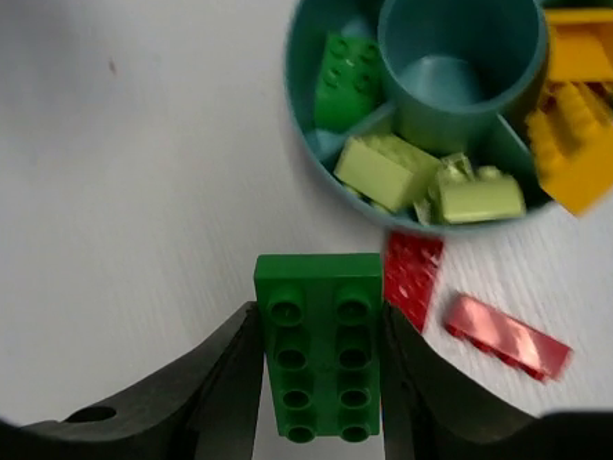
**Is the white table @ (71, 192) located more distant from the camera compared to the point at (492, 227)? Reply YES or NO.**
YES

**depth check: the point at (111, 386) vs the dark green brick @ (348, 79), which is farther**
point at (111, 386)

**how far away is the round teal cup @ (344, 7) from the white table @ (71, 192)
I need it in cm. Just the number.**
20.8

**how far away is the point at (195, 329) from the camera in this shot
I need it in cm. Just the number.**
33.7

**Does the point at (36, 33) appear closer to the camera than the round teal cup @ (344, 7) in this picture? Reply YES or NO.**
NO

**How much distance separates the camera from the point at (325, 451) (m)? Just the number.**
0.317

